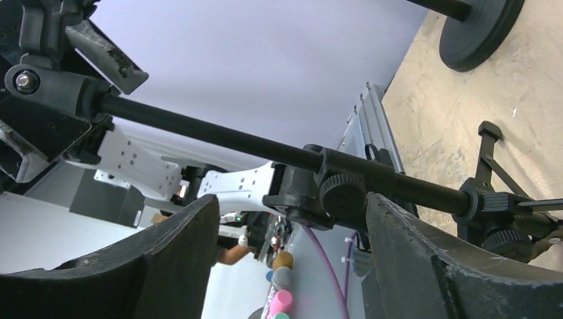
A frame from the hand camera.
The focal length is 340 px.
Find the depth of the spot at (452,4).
Approximately 33.3cm
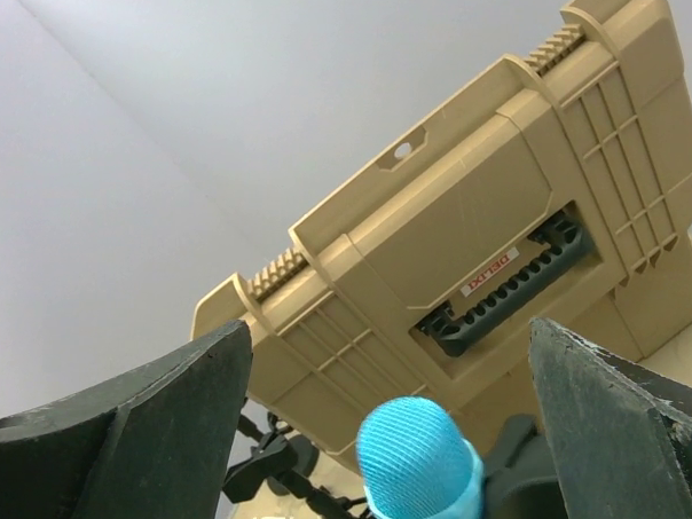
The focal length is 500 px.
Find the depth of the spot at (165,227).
Approximately 100.0cm
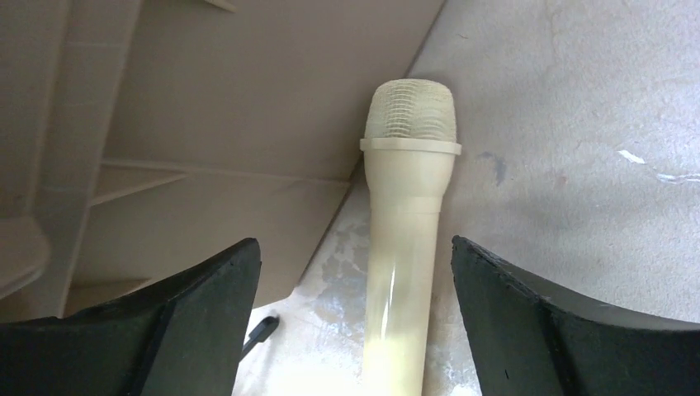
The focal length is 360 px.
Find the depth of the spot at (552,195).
Approximately 16.4cm
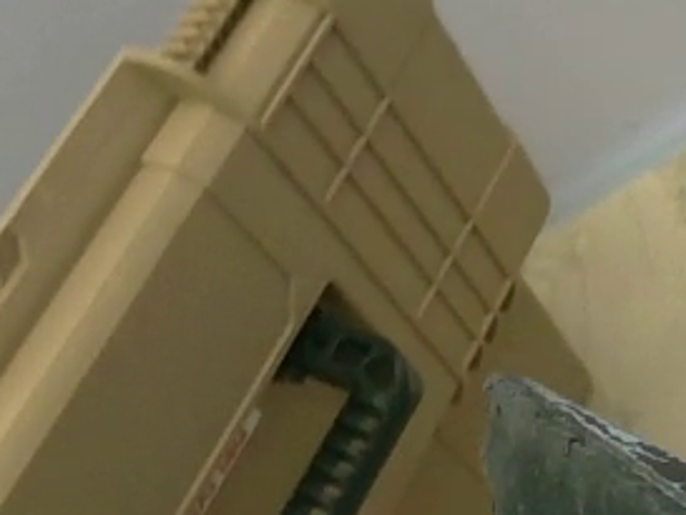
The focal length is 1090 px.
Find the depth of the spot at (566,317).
Approximately 76.6cm
